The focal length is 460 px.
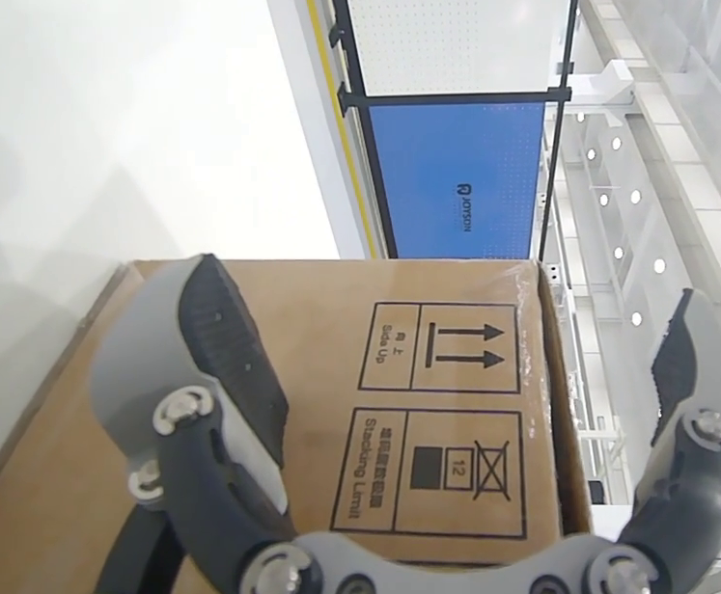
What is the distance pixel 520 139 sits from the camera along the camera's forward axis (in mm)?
2309

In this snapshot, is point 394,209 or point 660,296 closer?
point 394,209

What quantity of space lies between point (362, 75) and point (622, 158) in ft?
33.286

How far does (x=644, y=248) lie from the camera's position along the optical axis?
924.3 cm

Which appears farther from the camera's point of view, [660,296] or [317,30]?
[660,296]

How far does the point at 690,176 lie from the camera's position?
8345mm

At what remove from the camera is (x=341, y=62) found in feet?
7.412

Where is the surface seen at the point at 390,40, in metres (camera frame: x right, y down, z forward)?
(0.127, -1.185, 2.064)

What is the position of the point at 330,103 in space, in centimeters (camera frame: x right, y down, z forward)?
(-14.5, -92.5, 221.3)

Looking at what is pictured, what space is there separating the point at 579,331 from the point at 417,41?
9.015 metres

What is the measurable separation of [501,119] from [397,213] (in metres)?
0.881

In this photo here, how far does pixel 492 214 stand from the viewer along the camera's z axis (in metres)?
2.721

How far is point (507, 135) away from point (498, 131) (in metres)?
0.053

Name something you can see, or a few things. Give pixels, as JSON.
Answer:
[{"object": "box", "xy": [444, 381]}]

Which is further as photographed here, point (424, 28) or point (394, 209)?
point (394, 209)

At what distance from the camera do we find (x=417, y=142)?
2444 mm

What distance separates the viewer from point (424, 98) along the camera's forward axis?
225.0cm

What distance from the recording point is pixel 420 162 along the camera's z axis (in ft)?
8.317
